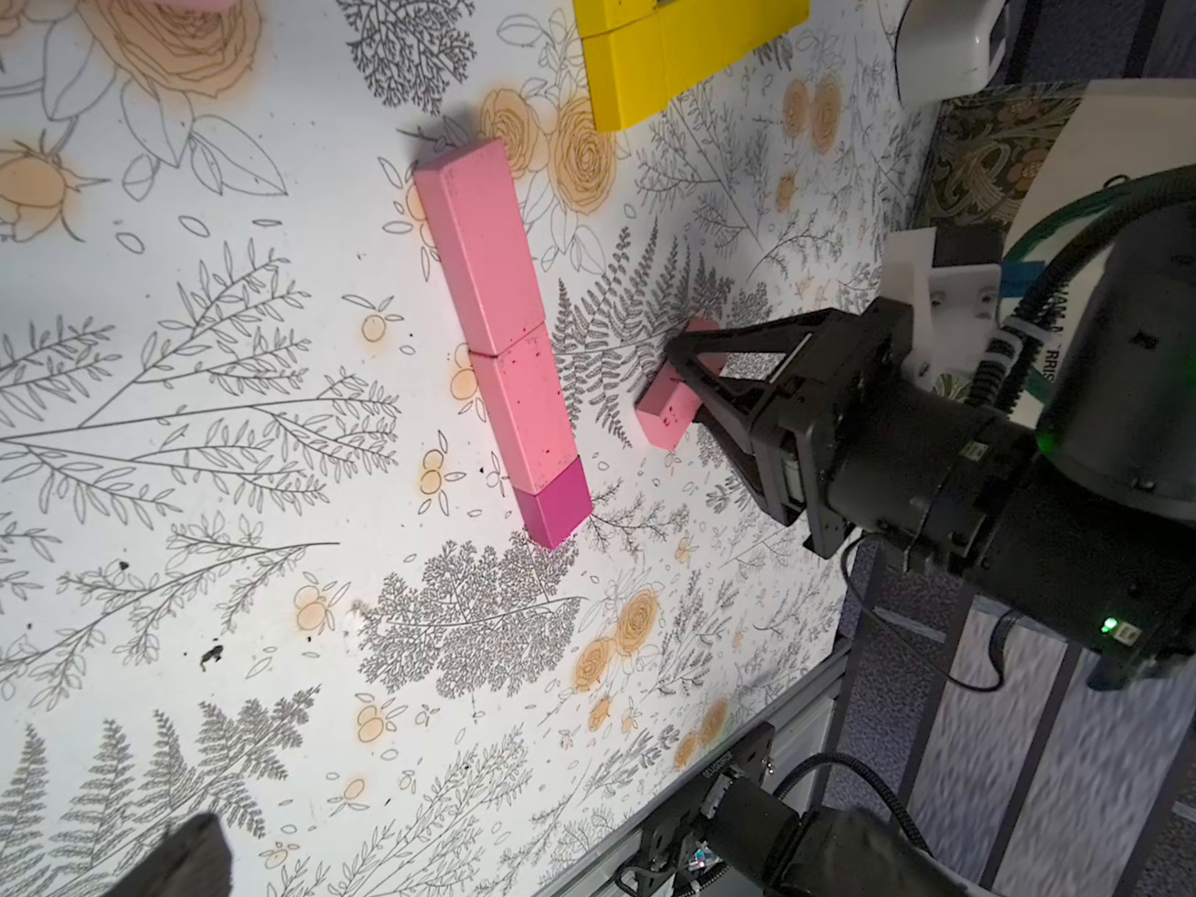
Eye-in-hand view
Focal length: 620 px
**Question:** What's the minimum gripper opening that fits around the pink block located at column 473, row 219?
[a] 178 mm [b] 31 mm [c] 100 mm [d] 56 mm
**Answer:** [b]

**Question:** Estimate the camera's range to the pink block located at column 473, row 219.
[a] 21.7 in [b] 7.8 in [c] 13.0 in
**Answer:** [b]

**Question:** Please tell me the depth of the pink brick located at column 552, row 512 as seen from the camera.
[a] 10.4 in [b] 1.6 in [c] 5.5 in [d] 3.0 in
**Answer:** [a]

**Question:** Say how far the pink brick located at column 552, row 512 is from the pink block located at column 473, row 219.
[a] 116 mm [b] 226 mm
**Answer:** [a]

